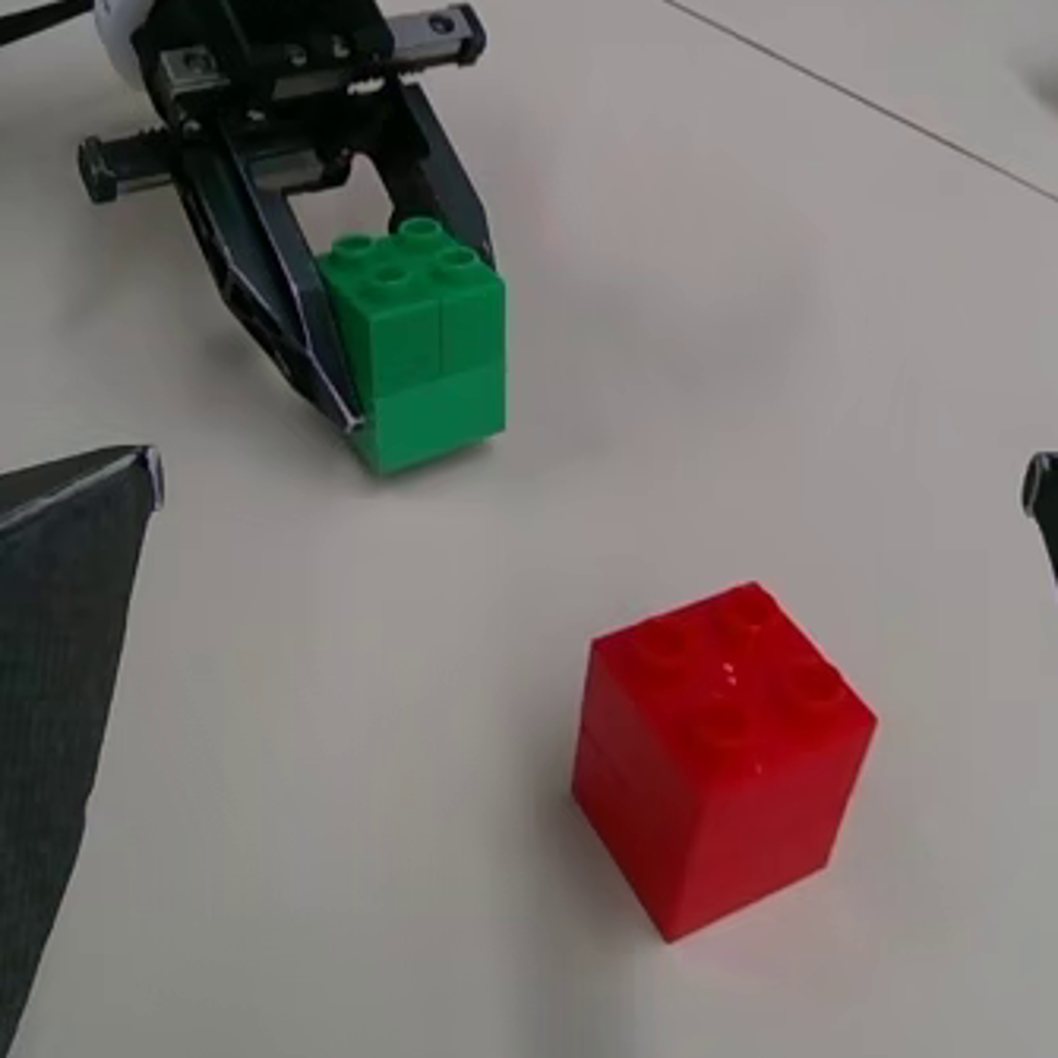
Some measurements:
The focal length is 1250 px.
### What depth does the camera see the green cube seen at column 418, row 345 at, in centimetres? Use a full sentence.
Looking through the camera, the green cube seen at column 418, row 345 is about 25.0 centimetres away.

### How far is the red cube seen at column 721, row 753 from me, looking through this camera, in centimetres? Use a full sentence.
The red cube seen at column 721, row 753 has a depth from the camera of 16.8 centimetres.

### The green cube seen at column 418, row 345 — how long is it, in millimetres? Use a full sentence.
The estimated length of the green cube seen at column 418, row 345 is 50 millimetres.

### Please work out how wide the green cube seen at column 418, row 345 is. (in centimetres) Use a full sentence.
Edge to edge, the green cube seen at column 418, row 345 spans 3.3 centimetres.

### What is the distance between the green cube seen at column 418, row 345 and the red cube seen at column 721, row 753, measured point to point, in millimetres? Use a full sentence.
The segment joining the green cube seen at column 418, row 345 and the red cube seen at column 721, row 753 has a length of 111 millimetres.

